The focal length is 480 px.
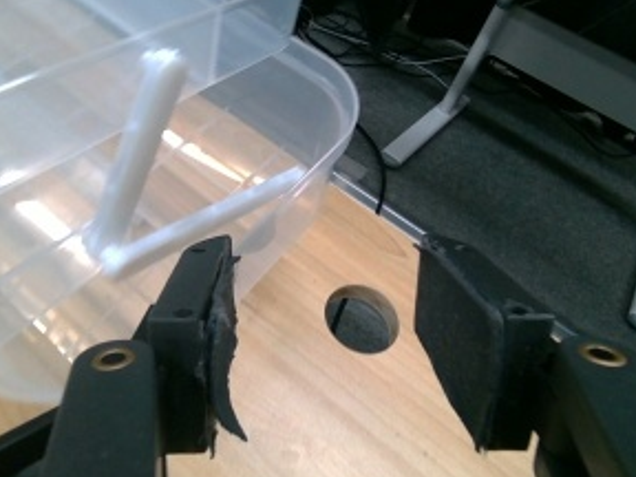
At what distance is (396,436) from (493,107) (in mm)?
1672

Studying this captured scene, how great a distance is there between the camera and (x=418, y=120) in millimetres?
1590

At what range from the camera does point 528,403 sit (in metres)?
0.076

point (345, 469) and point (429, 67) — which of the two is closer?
point (345, 469)

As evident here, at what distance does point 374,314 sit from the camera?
333mm

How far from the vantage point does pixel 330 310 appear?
319mm

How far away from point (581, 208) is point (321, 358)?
1463 millimetres

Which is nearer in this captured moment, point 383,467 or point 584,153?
point 383,467

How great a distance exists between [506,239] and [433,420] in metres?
1.165

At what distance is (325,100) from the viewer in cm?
24.6

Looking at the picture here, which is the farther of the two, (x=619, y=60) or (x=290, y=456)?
(x=619, y=60)

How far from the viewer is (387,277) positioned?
1.111ft

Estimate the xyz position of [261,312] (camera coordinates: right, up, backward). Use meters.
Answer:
(-0.035, -0.046, -0.297)

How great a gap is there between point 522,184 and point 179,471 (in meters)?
1.483

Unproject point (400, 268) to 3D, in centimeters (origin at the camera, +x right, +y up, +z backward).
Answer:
(5.8, -2.1, -34.6)

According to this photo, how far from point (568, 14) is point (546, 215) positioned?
611 millimetres

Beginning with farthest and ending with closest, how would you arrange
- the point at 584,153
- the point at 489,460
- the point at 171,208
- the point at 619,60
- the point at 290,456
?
the point at 584,153 → the point at 619,60 → the point at 171,208 → the point at 489,460 → the point at 290,456

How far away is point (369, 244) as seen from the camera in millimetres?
352

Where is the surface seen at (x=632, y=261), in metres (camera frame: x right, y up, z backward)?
(0.890, -0.066, -1.417)

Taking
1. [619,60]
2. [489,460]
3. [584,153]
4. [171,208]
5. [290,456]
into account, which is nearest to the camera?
[290,456]

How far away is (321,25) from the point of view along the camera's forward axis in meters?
1.782

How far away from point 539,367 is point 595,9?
172.0 centimetres

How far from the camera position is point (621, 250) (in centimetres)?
143.3
